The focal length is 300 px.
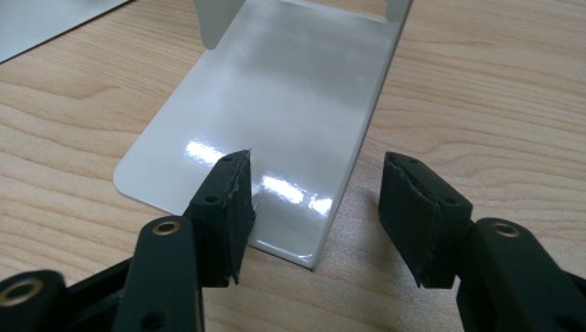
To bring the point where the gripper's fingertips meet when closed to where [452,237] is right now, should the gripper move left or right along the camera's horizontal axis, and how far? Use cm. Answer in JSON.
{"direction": "right", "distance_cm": 2.7}

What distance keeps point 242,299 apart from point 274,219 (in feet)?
0.092

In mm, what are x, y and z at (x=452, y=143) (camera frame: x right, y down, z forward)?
(66, -9, 124)

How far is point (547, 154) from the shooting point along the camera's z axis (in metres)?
0.122

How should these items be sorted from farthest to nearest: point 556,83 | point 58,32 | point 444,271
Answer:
1. point 58,32
2. point 556,83
3. point 444,271

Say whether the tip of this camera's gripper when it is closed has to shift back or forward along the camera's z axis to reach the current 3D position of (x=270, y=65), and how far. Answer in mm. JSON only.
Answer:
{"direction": "forward", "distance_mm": 34}

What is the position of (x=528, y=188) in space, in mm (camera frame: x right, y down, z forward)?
(90, 9, 114)

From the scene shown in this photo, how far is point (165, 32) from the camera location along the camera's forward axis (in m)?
0.162

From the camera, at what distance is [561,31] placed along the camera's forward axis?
15.9cm

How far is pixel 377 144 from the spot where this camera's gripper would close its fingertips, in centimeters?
3.3

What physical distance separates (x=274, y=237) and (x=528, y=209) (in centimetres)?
9.4

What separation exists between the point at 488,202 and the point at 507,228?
2.20 inches

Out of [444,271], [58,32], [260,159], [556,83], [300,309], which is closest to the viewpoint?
[444,271]

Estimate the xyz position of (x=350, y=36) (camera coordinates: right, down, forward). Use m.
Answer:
(0.030, -0.068, 0.157)

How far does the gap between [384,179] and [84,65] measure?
6.08 inches

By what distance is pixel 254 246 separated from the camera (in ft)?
0.339

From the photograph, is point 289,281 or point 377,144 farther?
point 377,144

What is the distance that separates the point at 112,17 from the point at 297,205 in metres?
0.156

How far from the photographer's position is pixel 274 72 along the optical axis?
0.471 feet

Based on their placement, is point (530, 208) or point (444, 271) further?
point (530, 208)

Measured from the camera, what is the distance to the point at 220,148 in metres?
0.123

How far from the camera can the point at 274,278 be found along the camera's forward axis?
9.8 centimetres

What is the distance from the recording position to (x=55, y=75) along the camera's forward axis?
147 millimetres

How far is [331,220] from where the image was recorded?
10.7 centimetres

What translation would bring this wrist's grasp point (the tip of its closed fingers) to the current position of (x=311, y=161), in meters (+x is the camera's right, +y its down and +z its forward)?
(-0.001, -0.008, 0.007)

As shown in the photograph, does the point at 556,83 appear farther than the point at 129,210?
Yes
